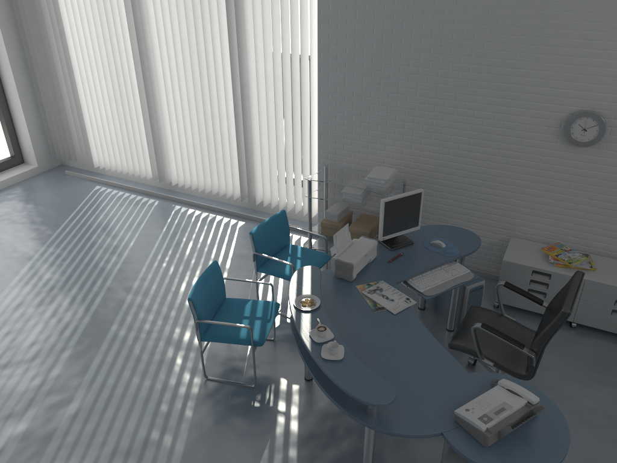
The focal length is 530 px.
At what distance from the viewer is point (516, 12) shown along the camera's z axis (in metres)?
3.95

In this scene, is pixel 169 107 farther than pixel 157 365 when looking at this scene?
Yes

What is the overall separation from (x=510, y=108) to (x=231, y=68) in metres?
2.71

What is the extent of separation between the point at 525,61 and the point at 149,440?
3.80 meters

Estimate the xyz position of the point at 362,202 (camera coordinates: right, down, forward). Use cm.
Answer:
(49, -26, 487)

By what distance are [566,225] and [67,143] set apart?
6.11 meters

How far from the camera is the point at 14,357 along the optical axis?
161 inches

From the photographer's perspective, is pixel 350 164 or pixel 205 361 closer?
pixel 205 361

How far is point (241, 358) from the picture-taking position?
4.06 metres

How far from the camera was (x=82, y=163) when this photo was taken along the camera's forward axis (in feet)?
24.2

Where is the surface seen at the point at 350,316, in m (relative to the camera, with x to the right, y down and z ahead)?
(0.26, 0.52, 3.28)

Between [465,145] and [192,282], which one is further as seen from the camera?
[192,282]

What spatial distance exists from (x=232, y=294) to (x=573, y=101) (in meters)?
3.19

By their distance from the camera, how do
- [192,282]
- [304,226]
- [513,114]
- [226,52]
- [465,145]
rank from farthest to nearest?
[304,226]
[226,52]
[192,282]
[465,145]
[513,114]

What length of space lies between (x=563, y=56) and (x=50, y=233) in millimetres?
5219

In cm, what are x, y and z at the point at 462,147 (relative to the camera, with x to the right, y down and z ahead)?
(132, -72, 458)

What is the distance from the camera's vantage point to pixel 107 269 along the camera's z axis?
5.16 metres

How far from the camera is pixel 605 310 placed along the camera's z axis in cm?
415

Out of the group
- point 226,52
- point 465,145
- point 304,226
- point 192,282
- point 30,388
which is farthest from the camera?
point 304,226

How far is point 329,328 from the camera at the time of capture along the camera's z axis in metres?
2.96

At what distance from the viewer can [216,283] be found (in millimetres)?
3922

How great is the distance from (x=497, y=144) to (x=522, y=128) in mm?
240

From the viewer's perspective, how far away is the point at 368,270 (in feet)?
12.2
